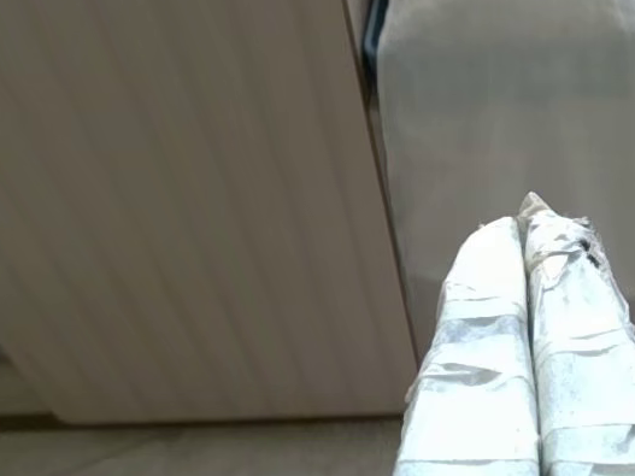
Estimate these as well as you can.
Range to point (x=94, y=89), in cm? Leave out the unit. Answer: 59.2
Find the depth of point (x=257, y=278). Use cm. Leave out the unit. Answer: 70.4
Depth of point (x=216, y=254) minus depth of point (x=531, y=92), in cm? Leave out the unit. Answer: 14.7
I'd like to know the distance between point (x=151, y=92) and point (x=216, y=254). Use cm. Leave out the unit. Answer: 16.1
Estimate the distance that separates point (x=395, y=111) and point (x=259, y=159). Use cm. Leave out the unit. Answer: 11.5
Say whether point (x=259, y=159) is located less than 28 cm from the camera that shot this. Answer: No
